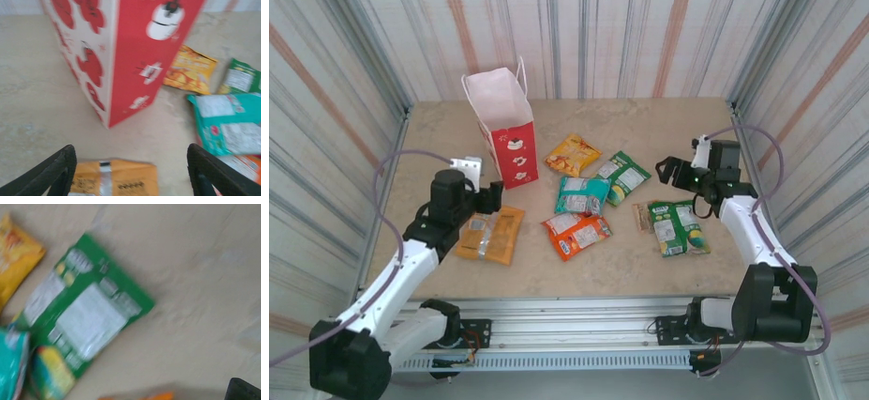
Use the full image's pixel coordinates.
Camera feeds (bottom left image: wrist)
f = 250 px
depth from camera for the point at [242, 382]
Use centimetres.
8.9 centimetres.

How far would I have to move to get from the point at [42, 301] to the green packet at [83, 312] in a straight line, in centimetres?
6.1 centimetres.

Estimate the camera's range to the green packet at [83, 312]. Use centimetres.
25.5 centimetres.

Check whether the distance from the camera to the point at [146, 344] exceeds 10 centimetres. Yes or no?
Yes.

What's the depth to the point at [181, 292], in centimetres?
25.6 centimetres.

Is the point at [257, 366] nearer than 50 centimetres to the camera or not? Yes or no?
Yes.

